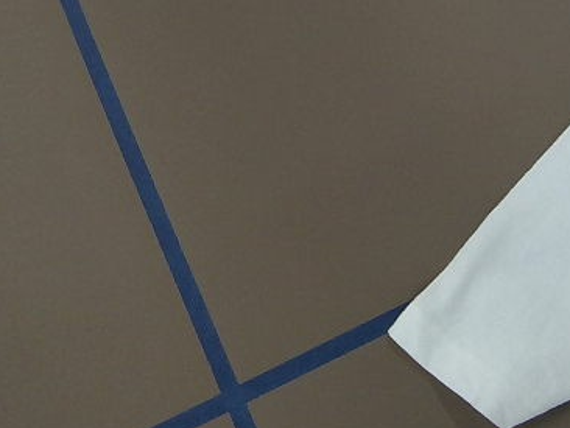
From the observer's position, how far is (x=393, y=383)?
14.87 inches

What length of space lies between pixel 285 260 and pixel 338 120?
0.273 ft

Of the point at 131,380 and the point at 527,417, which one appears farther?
the point at 131,380

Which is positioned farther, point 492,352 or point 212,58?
point 212,58

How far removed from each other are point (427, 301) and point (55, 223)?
8.20 inches

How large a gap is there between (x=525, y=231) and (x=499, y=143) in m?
0.05

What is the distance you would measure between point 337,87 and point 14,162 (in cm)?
18.6

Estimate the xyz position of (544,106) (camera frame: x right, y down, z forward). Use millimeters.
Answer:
(144, -60, 389)

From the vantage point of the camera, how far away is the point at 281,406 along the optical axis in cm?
38.4

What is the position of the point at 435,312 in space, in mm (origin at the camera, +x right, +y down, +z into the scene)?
(79, 52, 377)

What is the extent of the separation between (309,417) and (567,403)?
13.2 cm

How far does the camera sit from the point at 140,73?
1.397 ft

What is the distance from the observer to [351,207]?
39.6cm

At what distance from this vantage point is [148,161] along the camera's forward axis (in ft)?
1.37

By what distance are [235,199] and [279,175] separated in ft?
0.09

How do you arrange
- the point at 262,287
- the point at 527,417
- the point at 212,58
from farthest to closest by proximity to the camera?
the point at 212,58, the point at 262,287, the point at 527,417

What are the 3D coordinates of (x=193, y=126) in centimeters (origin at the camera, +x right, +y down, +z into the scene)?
(-5.1, -5.0, 41.6)

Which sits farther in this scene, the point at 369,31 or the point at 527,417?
the point at 369,31

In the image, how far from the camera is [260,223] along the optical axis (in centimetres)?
40.1

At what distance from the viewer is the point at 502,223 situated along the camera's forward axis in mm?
380

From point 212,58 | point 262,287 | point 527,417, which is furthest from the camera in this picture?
point 212,58

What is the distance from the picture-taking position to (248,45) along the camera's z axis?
41.9cm

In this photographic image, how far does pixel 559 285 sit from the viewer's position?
37.0 cm
